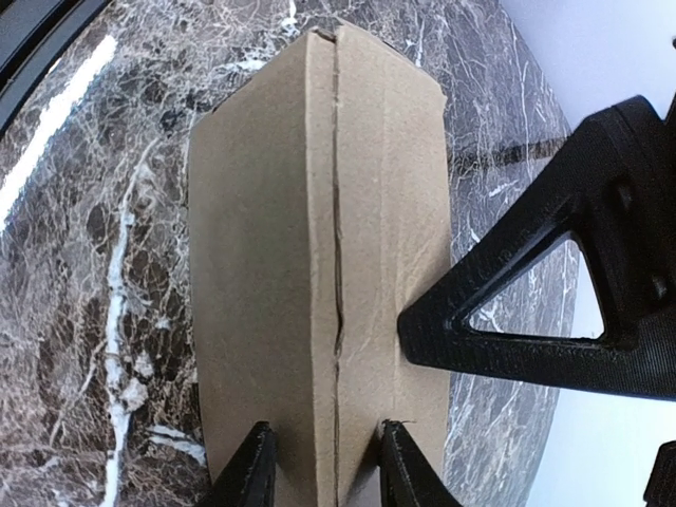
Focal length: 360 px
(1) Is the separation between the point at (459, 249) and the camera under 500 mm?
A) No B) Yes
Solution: B
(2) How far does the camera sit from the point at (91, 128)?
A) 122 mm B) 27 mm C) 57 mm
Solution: A
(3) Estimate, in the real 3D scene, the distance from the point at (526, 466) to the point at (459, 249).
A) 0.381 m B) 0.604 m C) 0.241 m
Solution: A
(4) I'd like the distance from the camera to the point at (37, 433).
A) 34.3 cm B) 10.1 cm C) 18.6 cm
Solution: B
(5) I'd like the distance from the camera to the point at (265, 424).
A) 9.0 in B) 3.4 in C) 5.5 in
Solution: B
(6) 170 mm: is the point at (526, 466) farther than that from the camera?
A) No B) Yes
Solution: B
